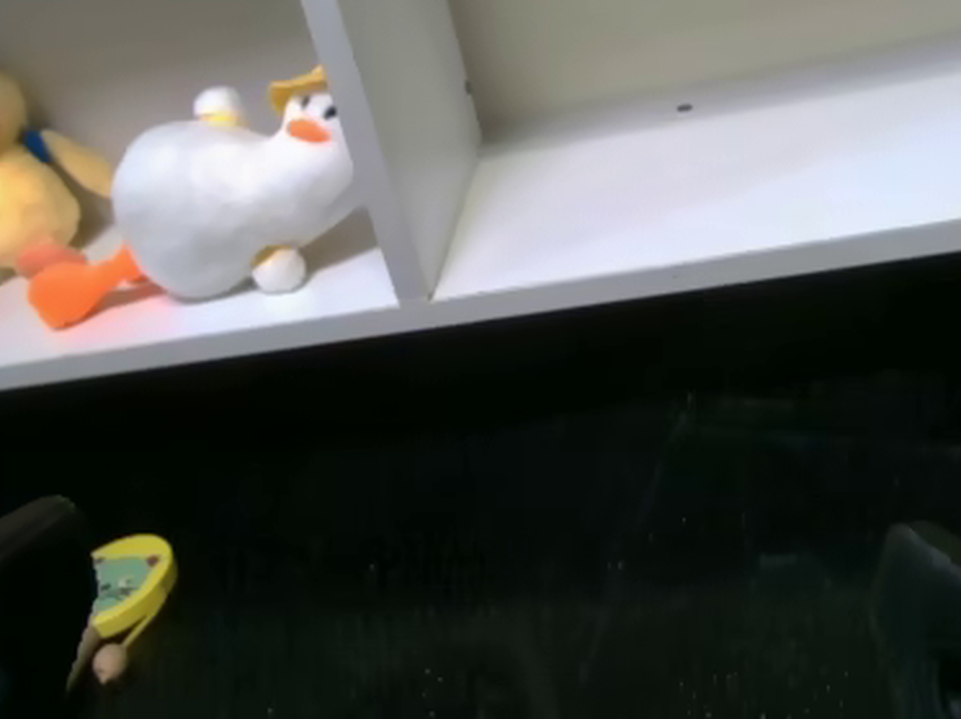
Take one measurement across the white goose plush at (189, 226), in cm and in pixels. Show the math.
True size ≈ 7.4 cm
Endpoints: (171, 125), (202, 297)
Apparent size = √((202 − 171)² + (297 − 125)²) = 175 px
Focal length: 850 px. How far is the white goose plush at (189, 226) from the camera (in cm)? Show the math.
Distance = focal length × true size / apparent size = 850 × 7.4 / 175 = 35.9 cm
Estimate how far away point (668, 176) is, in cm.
37.5
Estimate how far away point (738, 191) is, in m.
0.345
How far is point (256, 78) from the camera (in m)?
0.454
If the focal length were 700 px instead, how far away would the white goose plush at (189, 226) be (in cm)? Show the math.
Distance = focal length × true size / apparent size = 700 × 7.4 / 175 = 29.6 cm
